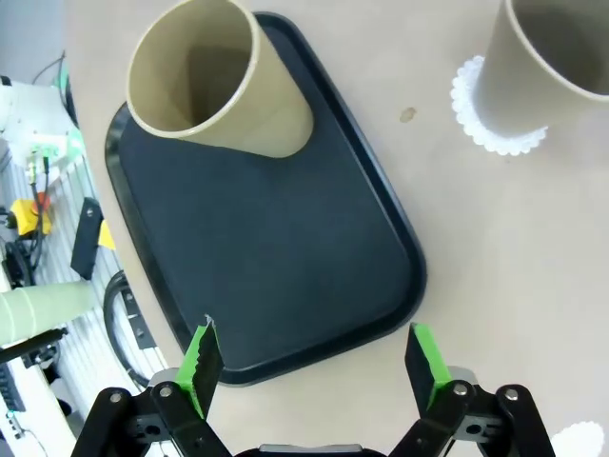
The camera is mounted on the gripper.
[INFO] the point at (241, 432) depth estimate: 14 in
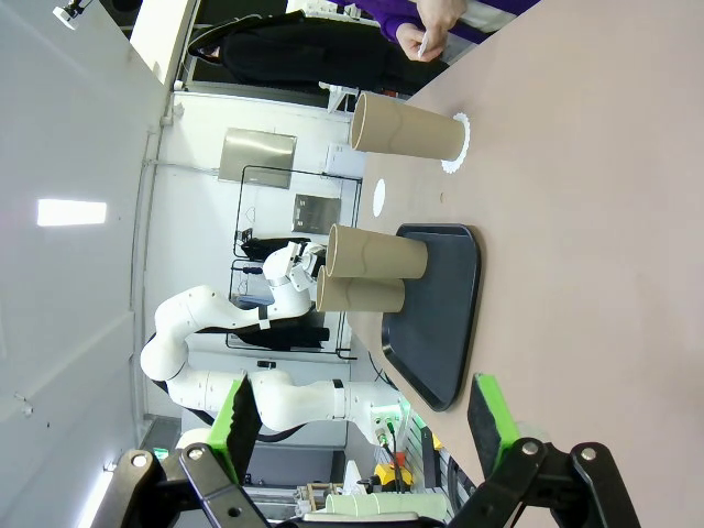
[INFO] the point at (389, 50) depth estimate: 83 in
